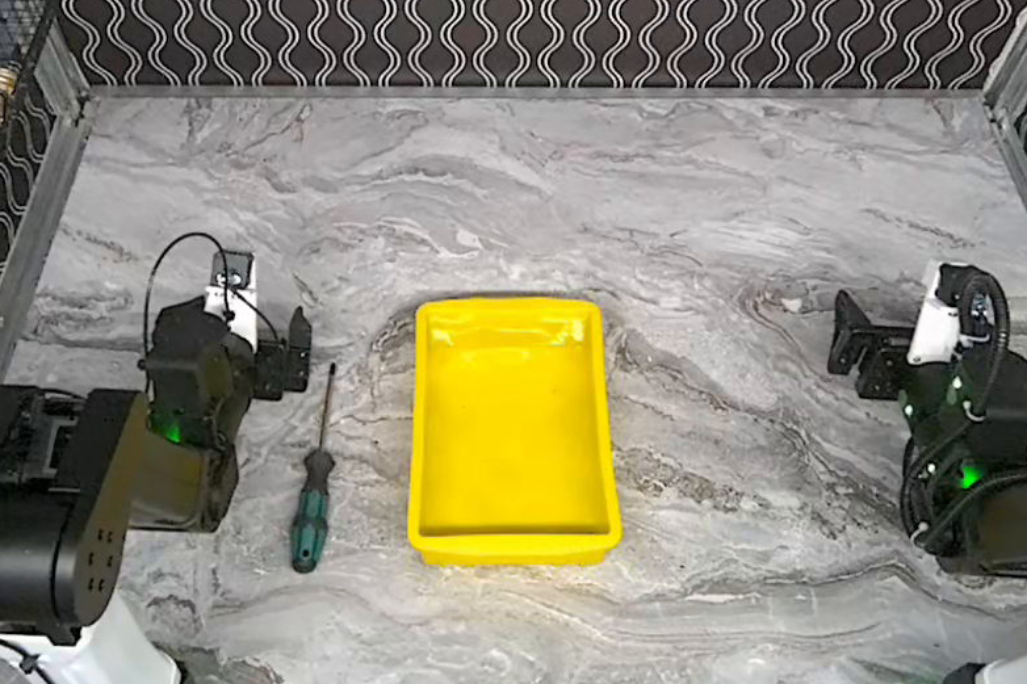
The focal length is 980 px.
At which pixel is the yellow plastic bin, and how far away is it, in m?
(515, 447), 0.927 m
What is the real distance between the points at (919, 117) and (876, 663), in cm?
65.4
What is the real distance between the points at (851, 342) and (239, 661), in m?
0.586
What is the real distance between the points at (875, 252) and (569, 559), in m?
0.498
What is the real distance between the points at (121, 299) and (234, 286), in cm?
27.6
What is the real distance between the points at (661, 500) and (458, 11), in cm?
60.9
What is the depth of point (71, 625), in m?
0.475
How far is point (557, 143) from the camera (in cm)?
118.2
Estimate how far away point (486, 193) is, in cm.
113.2
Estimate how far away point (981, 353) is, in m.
0.738
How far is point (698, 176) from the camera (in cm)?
115.3
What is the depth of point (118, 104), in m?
1.231
